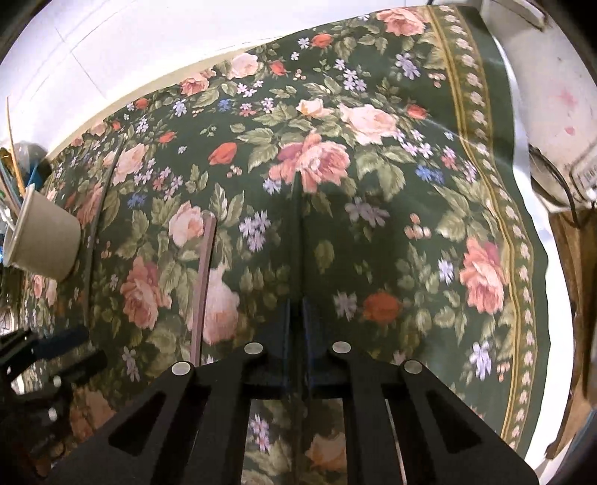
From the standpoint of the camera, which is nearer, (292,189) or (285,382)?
(285,382)

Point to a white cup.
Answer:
[45,239]

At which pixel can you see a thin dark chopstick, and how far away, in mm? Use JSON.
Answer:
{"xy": [297, 231], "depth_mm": 145}

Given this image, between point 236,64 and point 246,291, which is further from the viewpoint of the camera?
point 236,64

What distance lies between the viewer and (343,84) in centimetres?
19.2

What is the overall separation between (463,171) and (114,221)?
33.0 centimetres

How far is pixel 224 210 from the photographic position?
162 millimetres

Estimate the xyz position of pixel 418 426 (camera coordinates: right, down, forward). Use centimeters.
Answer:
(3.4, 4.9, 4.1)

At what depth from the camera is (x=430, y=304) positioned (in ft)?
0.40

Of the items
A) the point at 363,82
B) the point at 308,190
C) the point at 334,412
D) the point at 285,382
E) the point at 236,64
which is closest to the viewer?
the point at 285,382

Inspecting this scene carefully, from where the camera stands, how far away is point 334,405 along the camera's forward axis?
0.353 ft

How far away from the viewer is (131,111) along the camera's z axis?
0.23m

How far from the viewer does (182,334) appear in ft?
0.45

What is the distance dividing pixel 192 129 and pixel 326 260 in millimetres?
193

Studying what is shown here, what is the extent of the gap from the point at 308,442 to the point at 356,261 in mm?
117

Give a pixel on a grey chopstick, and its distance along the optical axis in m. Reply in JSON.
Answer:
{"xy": [95, 224], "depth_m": 0.184}

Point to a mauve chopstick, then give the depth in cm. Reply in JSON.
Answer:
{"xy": [203, 284], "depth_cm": 14.7}

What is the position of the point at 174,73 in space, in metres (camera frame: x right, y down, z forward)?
(-0.157, -0.231, 0.211)

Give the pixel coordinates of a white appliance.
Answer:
(552, 97)

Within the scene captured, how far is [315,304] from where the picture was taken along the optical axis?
0.13 m

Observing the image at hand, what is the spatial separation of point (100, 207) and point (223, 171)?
160 millimetres

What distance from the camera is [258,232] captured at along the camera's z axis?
15.0cm
